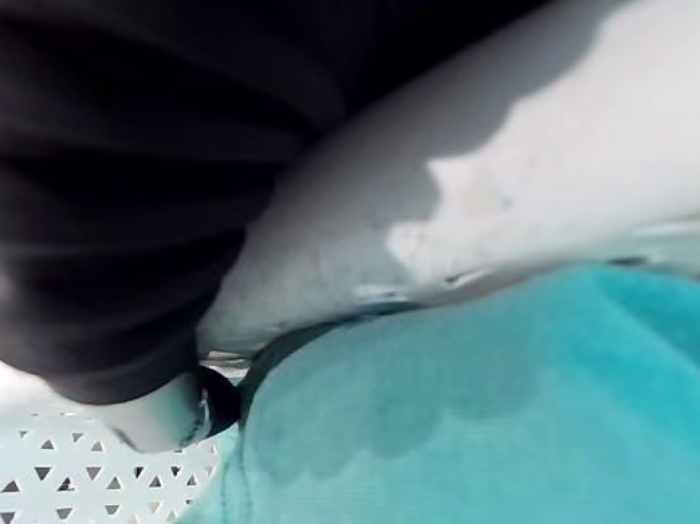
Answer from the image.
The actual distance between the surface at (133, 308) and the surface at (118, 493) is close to 120 mm.
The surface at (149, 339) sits 63 mm from the camera.
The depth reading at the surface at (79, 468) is 139 mm.
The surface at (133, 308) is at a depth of 54 mm.
